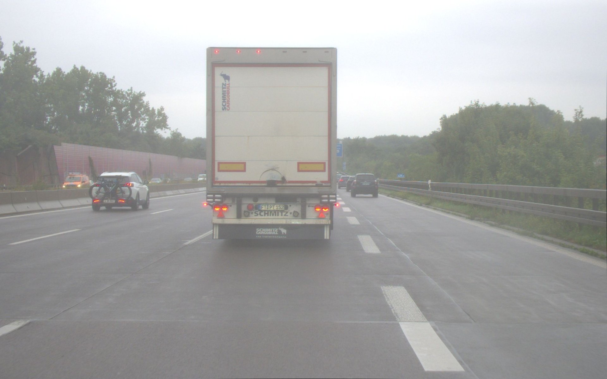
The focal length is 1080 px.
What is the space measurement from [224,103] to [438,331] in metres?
10.9

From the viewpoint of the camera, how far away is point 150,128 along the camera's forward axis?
2040 centimetres

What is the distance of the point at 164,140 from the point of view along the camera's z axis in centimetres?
2047

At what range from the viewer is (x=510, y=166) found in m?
59.4

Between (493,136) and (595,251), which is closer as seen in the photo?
(595,251)

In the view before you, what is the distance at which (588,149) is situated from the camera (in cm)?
5605

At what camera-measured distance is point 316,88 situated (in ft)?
67.2

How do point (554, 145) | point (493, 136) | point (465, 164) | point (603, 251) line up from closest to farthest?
point (603, 251) < point (554, 145) < point (493, 136) < point (465, 164)

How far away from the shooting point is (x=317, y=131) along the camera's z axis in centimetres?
2049

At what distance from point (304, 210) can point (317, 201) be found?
29 centimetres

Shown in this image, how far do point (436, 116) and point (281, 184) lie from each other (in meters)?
3.19

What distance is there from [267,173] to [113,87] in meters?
3.31

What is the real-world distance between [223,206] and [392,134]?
3.47 metres

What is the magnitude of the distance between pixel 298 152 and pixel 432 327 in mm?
10150

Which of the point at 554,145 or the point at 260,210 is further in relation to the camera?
the point at 554,145

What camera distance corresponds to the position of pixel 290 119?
20.5 m

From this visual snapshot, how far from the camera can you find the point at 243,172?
20501 millimetres

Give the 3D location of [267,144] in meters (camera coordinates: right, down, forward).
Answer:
(-0.64, -0.78, 20.52)

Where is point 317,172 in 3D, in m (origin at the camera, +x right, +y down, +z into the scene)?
(0.30, -0.25, 20.47)

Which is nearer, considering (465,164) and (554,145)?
(554,145)

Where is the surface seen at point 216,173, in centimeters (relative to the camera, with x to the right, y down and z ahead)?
(-161, -24, 2054)

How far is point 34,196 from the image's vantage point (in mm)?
41195

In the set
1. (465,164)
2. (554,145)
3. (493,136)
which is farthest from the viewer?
(465,164)
